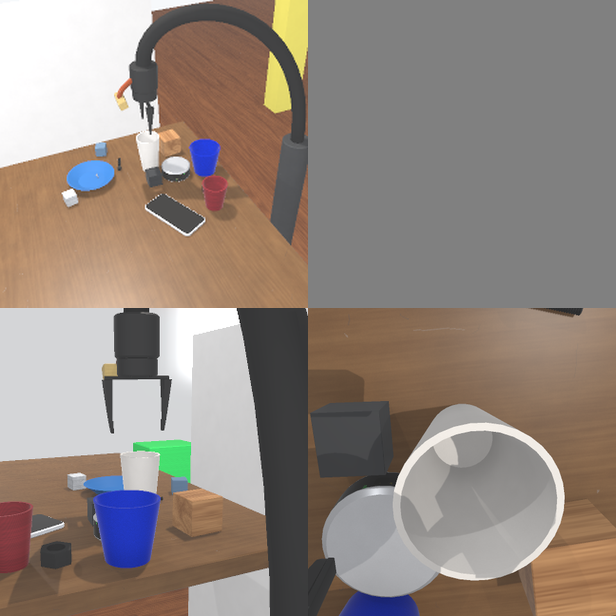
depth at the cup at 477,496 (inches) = 8
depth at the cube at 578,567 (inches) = 9
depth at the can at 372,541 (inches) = 9
